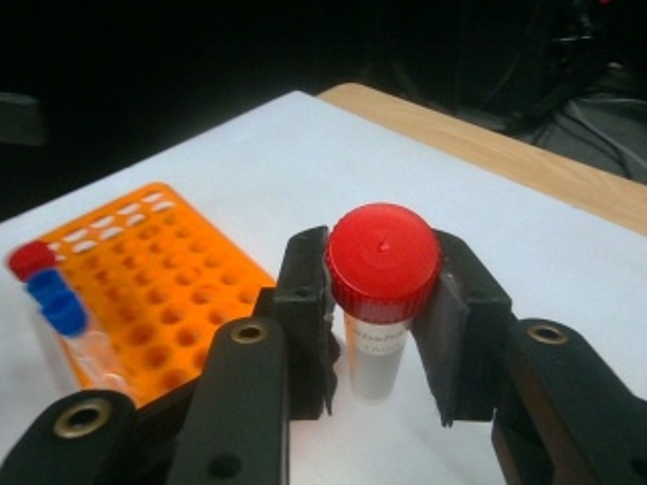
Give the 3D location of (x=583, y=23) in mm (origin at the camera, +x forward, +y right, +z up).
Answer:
(1624, 976, 824)

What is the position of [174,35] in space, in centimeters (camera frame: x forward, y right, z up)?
(101.3, -34.2, 47.8)

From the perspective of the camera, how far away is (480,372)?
7.5cm

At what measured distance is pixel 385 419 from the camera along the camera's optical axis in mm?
260

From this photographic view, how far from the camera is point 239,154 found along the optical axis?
0.508 m

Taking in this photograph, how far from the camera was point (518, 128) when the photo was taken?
162.4 cm

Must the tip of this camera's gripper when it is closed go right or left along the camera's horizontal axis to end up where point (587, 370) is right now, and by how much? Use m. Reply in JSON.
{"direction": "right", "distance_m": 0.026}

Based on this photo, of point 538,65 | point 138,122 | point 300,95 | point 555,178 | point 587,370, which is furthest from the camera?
point 538,65

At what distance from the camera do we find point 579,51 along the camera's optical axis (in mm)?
1612

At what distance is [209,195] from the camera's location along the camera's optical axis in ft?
1.494

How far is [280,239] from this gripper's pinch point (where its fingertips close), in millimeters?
283

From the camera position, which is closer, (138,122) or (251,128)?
(251,128)

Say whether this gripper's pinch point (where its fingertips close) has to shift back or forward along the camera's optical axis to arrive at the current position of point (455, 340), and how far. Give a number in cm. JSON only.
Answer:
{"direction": "back", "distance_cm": 3.8}

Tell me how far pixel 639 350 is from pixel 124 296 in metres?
0.334

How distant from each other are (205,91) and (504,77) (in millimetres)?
971

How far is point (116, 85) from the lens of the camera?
95.2 centimetres

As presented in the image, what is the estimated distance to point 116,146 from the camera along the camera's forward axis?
0.995 metres

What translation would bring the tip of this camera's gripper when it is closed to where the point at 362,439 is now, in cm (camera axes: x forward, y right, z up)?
(14.1, 1.3, -10.7)

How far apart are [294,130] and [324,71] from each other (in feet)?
3.442

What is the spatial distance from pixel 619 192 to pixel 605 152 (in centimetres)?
132.5

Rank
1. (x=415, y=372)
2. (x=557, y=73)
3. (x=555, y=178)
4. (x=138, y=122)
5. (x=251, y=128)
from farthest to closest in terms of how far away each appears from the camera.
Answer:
(x=557, y=73) → (x=138, y=122) → (x=251, y=128) → (x=555, y=178) → (x=415, y=372)

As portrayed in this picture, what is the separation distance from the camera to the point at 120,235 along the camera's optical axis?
344 millimetres

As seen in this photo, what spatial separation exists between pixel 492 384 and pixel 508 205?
13.52 inches

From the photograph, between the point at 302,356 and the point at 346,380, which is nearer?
the point at 302,356

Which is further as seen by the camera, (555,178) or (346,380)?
(555,178)

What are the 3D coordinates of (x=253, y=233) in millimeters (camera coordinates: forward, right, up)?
(401, -63, 8)

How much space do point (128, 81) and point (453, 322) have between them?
1.065 meters
